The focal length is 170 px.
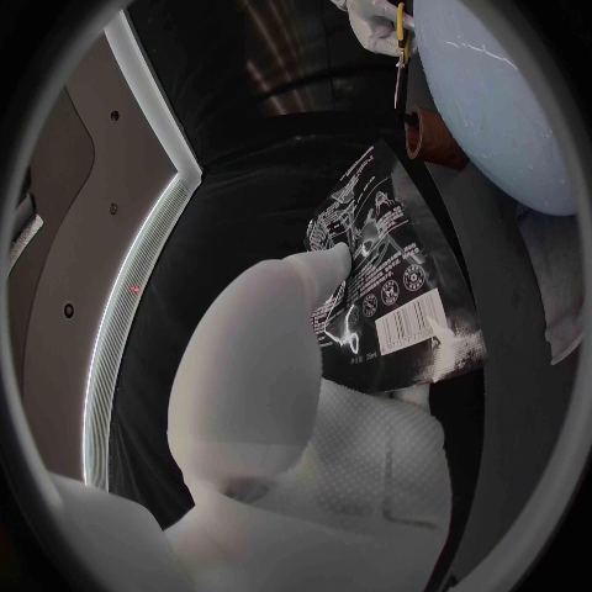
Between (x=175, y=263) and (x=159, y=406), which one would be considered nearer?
(x=159, y=406)

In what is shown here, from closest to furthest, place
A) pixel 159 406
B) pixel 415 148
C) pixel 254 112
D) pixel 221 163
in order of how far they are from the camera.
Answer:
pixel 415 148, pixel 159 406, pixel 254 112, pixel 221 163

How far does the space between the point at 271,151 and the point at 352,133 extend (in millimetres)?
558

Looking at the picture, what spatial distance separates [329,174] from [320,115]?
35.7cm

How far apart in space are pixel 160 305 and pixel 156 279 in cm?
24.5

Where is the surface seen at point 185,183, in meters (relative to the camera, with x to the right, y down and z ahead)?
(-0.925, -0.751, 1.082)

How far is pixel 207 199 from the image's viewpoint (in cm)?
109.9

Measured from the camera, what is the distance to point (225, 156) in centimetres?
108.3

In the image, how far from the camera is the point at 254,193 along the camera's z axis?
37.64 inches

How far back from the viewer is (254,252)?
0.780 metres

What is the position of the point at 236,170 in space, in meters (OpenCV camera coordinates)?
(-0.475, -0.782, 1.112)

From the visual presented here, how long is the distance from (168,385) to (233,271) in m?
0.560

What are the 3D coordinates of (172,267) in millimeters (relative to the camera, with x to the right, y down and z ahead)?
(-834, -157, 924)

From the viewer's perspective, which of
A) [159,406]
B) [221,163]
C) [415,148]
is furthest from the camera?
[221,163]

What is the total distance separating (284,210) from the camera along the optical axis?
836mm

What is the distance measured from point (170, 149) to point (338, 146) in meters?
1.212

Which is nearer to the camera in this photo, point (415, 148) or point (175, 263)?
point (415, 148)

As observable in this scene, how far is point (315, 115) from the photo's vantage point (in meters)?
0.817

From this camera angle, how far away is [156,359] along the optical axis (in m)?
0.694

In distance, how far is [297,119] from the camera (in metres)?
0.849

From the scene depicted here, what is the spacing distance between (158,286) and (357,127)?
1.552 meters

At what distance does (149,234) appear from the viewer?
0.969 metres

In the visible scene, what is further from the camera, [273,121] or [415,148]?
[273,121]
